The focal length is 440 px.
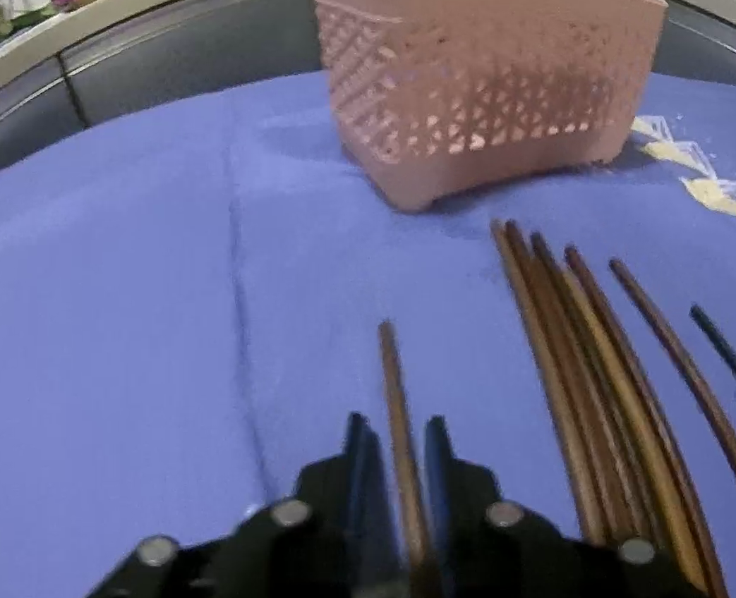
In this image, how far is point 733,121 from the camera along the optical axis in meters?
0.286

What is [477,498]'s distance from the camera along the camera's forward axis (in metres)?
0.081

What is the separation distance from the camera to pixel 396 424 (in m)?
0.128

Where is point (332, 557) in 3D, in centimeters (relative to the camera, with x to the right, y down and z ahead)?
(-0.7, 4.5, 6.7)

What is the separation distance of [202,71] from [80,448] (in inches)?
22.57

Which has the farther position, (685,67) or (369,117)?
(685,67)

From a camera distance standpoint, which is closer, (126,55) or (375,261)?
(375,261)

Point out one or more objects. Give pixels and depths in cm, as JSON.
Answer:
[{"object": "brown chopstick", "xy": [396, 392], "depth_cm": 13.4}]

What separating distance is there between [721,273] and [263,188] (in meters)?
0.233

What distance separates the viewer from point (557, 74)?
0.159 meters

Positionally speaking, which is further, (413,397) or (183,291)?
(183,291)

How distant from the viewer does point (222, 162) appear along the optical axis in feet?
0.757

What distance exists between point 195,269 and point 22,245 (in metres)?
0.147

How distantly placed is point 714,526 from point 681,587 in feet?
0.272

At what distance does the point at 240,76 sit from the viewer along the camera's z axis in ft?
1.885

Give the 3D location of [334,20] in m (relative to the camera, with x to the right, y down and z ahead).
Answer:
(-0.016, -0.121, 0.161)

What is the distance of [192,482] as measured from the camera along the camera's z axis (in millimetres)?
120

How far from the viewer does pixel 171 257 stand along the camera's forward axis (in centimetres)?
18.3
